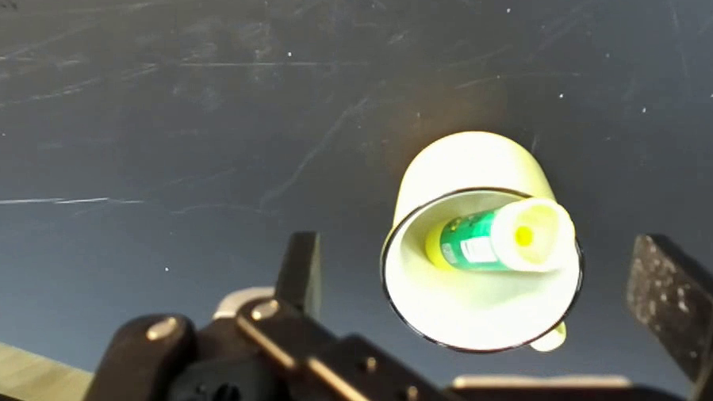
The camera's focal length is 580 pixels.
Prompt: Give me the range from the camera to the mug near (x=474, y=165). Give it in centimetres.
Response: 27.4cm

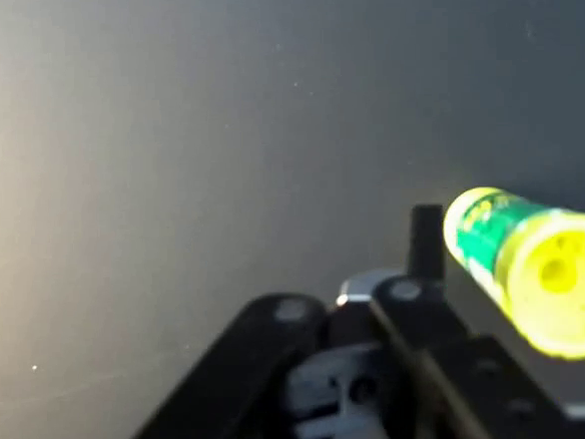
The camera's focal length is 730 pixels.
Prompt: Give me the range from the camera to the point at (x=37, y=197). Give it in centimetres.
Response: 27.4cm

